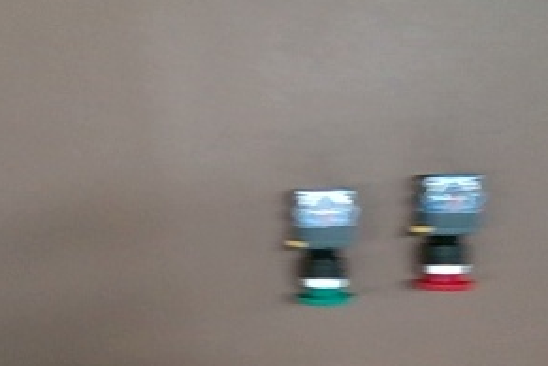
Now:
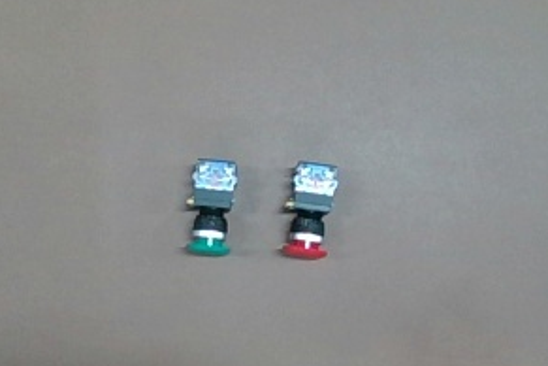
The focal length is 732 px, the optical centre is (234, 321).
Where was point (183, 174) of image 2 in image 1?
[277, 206]
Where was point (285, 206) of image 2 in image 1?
[412, 230]
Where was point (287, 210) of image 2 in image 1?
[414, 234]
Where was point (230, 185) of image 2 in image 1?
[343, 218]
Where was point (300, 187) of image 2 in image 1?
[430, 207]
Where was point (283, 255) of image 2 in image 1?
[412, 287]
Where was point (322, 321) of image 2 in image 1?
[467, 358]
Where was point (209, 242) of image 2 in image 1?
[326, 293]
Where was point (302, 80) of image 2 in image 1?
[415, 62]
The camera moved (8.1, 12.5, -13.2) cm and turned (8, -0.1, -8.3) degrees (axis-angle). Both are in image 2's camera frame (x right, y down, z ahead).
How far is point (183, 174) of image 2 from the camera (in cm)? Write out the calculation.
In image 1: (277, 206)
Lens distortion: small
Corrected for the turn = (277, 206) rotated by (-8, 0.1, 8.3) degrees = (286, 316)
Shift in y = 316 - 174 = 142 px
Pixels from centre = 316 - 321 = -5 px
Depth = (focal length * move down - pixels from centre * move ahead) / shift = (732 * 12.5 - (-5) * (-13.2)) / 142 = (9150 - 66) / 142 = 9084 / 142 = 64.0 cm
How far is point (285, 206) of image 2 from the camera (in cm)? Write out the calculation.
In image 1: (412, 230)
Lens distortion: small
Corrected for the turn = (412, 230) rotated by (-8, 0.1, 8.3) degrees = (416, 359)
Shift in y = 359 - 206 = 153 px
Pixels from centre = 359 - 321 = 38 px
Depth = (focal length * move down - pixels from centre * move ahead) / shift = (732 * 12.5 - 38 * (-13.2)) / 153 = (9150 - (-501.6)) / 153 = 9651.6 / 153 = 63.1 cm
